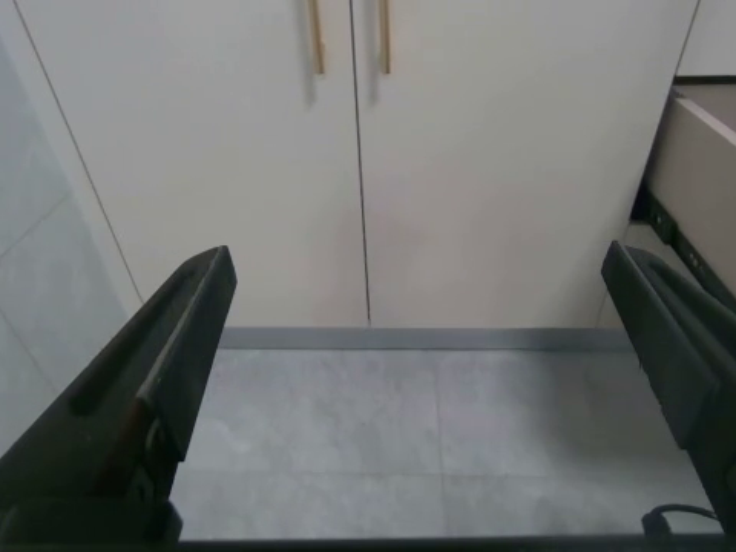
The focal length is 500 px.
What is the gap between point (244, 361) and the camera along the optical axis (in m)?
0.957

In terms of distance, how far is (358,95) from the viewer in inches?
24.06

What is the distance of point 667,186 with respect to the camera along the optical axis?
2.049 ft

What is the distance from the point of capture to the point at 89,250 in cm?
75.1

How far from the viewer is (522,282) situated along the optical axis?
781mm

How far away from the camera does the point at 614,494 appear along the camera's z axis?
28.50 inches

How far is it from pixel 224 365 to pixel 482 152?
2.007 ft

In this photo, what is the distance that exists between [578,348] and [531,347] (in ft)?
0.291

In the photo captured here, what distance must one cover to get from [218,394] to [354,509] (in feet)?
1.083

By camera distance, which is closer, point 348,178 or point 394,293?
point 348,178

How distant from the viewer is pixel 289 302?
2.721 ft

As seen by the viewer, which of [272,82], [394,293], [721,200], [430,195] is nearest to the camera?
[721,200]

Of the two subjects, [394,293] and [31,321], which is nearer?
[31,321]

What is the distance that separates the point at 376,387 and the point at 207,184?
1.464 feet

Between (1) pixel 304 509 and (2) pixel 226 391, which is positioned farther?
(2) pixel 226 391

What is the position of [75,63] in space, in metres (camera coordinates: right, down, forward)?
(-0.344, -0.251, 0.602)

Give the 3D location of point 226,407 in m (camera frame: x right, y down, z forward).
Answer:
(-0.246, 0.229, 0.881)

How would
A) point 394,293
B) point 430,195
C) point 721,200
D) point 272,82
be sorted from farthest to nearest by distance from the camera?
point 394,293 > point 430,195 > point 272,82 > point 721,200

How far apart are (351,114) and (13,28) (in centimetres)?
39.4

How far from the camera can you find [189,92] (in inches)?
24.33

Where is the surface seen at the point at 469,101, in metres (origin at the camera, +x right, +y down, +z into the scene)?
(0.125, -0.212, 0.609)

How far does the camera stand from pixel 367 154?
659mm

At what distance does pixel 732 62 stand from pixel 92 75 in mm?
751
